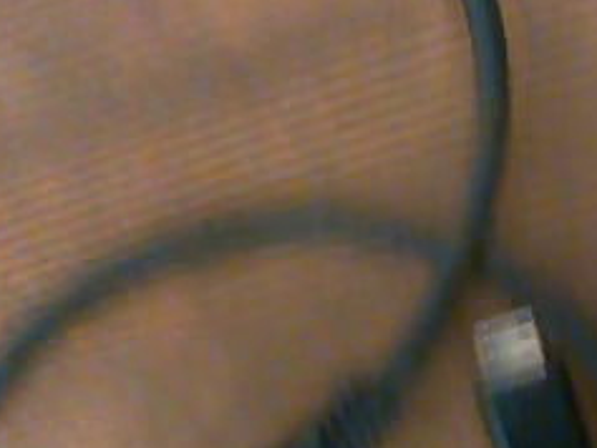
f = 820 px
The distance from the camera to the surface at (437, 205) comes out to 0.143 meters.
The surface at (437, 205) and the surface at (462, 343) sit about 0.025 meters from each other.
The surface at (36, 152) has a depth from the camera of 0.169 meters.
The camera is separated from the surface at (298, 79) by 0.155 meters.
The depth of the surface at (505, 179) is 0.140 meters.
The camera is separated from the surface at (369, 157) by 0.148 meters.
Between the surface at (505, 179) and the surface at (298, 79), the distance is 0.042 meters.
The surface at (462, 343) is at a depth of 0.138 meters.
